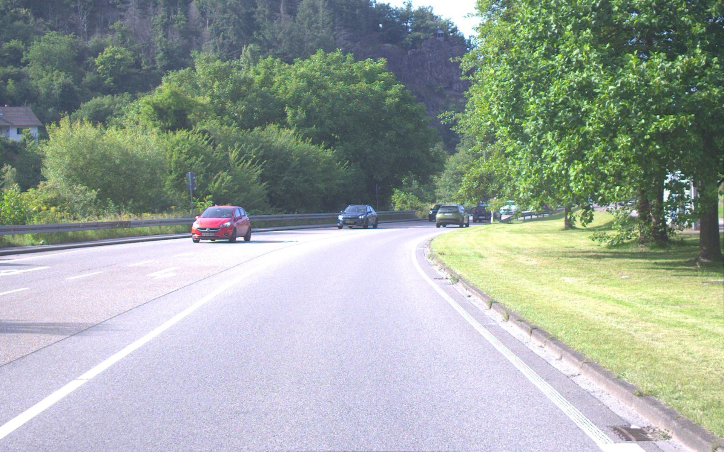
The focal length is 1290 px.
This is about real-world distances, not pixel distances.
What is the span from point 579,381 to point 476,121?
25545 mm

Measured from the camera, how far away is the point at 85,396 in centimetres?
1041

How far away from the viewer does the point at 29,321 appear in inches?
661

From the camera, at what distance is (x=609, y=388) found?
10.6m

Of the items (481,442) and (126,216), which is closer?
(481,442)

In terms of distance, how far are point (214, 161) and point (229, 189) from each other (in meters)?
2.80

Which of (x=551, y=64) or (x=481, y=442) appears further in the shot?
(x=551, y=64)

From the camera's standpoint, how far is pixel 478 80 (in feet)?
126

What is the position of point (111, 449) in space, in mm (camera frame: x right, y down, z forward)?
(-1574, 1438, 8182)

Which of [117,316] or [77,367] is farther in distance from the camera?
[117,316]

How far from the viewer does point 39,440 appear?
333 inches

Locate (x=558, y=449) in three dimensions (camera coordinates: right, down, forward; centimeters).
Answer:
(127, 144, 822)

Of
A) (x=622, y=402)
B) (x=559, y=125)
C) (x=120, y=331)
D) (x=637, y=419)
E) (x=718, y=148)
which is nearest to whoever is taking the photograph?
(x=637, y=419)

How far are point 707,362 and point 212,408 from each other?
478 cm

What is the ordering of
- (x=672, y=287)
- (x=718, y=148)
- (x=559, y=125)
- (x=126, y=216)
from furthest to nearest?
(x=126, y=216) > (x=718, y=148) > (x=559, y=125) > (x=672, y=287)

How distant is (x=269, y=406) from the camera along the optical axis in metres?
9.86

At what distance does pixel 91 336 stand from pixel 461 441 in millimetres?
7569

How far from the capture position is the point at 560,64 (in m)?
28.5

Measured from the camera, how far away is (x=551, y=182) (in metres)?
26.2

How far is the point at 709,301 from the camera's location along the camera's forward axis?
19.7 meters

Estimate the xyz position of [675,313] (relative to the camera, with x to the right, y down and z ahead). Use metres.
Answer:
(4.24, 1.23, 17.37)

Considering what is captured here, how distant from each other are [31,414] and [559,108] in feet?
59.0

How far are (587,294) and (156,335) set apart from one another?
8297mm
